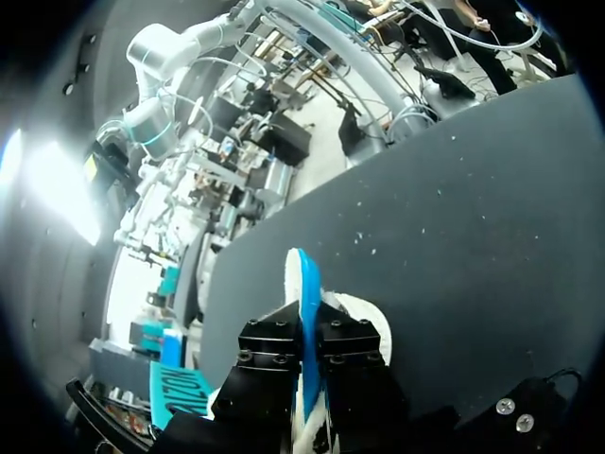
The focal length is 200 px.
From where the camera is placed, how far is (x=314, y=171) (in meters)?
1.84

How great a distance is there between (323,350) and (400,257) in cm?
10.9

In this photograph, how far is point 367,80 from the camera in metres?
0.66

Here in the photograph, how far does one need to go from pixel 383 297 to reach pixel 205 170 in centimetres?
220.7

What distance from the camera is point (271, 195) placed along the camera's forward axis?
191.6cm

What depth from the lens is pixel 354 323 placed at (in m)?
0.08

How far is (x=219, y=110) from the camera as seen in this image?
1659 mm

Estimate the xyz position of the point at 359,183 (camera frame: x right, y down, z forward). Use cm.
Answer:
(5.9, -5.7, 22.3)

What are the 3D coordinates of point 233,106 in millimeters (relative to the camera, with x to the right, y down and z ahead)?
(-792, -1322, 1682)

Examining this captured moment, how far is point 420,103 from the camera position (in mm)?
711

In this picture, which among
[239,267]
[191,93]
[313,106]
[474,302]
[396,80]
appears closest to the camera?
[474,302]

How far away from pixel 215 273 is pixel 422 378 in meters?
0.60

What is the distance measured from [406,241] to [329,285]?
0.296ft

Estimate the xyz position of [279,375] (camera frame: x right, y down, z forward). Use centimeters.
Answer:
(-1.1, 5.3, 6.0)

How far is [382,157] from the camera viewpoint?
8.22 inches

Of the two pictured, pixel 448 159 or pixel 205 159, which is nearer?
pixel 448 159

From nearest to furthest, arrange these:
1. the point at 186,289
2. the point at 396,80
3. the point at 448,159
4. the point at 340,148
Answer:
the point at 448,159 < the point at 396,80 < the point at 186,289 < the point at 340,148

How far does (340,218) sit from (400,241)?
0.273ft

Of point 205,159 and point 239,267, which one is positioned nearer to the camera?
point 239,267

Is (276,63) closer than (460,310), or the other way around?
(460,310)

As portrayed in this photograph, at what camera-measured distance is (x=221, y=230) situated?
306.3cm

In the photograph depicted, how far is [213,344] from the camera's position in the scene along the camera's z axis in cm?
39.5

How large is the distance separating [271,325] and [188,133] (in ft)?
19.95
